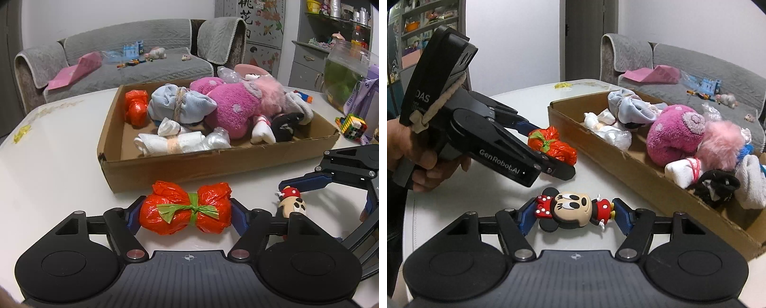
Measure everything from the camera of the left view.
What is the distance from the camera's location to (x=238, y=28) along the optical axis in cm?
84.6

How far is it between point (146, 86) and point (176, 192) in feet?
0.819

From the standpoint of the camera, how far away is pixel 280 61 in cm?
124.7

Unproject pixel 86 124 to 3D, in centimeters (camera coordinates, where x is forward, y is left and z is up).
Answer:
(28.7, 19.3, 7.0)

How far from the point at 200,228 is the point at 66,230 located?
3.75 inches

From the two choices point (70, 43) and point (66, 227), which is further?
point (70, 43)

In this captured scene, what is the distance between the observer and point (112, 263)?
50mm

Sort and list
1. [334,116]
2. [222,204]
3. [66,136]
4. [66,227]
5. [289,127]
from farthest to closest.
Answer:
[334,116]
[66,136]
[289,127]
[222,204]
[66,227]

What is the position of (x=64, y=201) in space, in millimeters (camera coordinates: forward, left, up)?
(160, 141, -45)

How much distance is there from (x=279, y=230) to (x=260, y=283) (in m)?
0.052

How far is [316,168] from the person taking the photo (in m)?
0.146

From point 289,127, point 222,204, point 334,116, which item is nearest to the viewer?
point 222,204

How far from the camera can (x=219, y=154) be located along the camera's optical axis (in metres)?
0.156

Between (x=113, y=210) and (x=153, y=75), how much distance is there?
1034 mm

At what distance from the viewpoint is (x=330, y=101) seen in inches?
18.00

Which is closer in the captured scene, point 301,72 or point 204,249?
point 204,249

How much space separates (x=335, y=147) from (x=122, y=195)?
367mm

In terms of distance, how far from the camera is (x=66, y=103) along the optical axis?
376mm

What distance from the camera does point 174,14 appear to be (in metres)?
1.209

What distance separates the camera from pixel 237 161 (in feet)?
0.554

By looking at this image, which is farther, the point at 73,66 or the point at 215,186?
the point at 73,66

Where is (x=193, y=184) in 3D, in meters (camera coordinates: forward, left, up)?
(0.182, -0.004, -0.024)

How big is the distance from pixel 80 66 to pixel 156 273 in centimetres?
118.9
